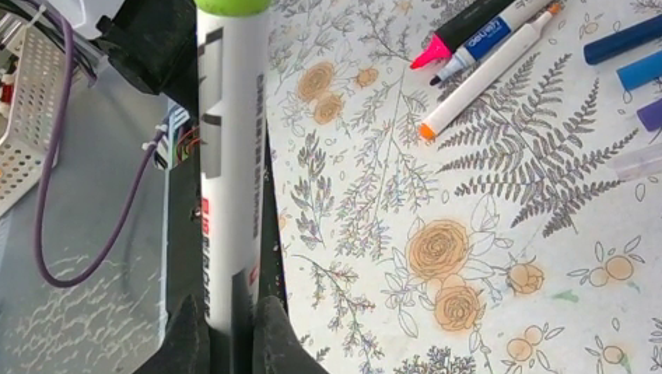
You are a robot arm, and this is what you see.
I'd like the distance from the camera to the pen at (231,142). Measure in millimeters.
Approximately 94 mm.
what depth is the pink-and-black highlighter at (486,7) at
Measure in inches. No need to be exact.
The pink-and-black highlighter at (486,7) sits about 17 in away.
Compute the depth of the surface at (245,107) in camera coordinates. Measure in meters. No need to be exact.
Its depth is about 0.09 m.
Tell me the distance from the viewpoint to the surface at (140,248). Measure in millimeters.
Approximately 566 mm.
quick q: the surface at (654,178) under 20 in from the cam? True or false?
True.
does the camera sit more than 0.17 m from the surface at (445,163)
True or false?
True.
